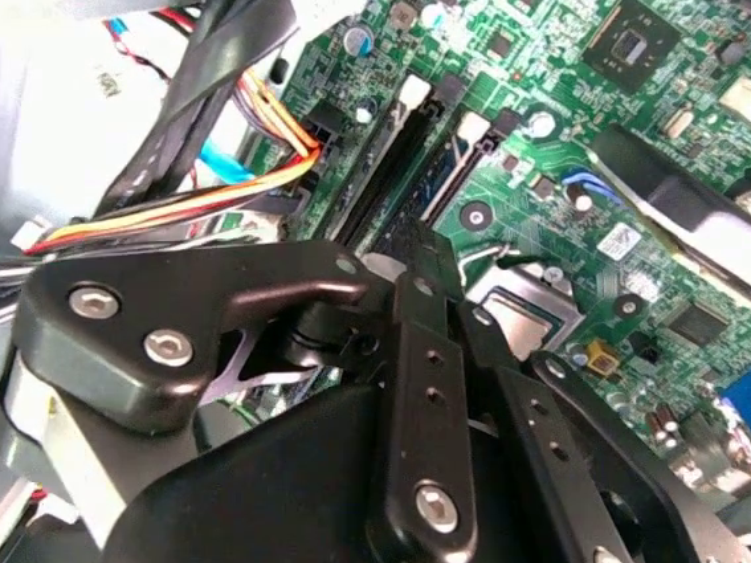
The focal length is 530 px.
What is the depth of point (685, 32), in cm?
15.7
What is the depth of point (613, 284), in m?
0.21
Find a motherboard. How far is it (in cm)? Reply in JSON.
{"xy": [571, 122], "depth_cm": 17.3}
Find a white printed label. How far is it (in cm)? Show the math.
Location: (624, 237)
Edges: (608, 254), (632, 227)
Size in the image = √((632 − 608)² + (254 − 227)²) = 36 px
Actual size ≈ 1.3 cm
Distance from the camera = focal length × actual size / size in the image = 530 × 1.3 / 36 = 19.1 cm
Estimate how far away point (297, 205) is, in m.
0.17
